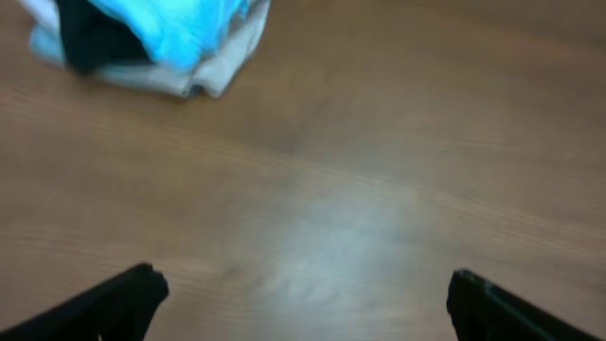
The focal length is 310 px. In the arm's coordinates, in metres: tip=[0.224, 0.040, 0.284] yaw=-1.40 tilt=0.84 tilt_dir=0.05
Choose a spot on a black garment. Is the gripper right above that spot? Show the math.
Black garment: at (99, 41)
Where the gripper would land: (271, 289)
Gap right in the image ≈ -0.222 m
Gap up in the image ≈ 0.278 m
Image right, in the arm's axes = (cos(yaw), sin(yaw)) = (cos(-1.40), sin(-1.40)) = (0.170, -0.985)
Image up, in the arm's axes = (-sin(yaw), cos(yaw)) = (0.985, 0.170)
Move = gap right * image right + gap up * image up = -0.222 * (0.170, -0.985) + 0.278 * (0.985, 0.170) = (0.236, 0.266) m
New position = tip + move = (0.224, 0.040) + (0.236, 0.266) = (0.460, 0.306) m
Distance to move = sqrt(0.236^2 + 0.266^2) = 0.356 m
Lined up (within 0.02 m)? 0.356 >= 0.02, so no
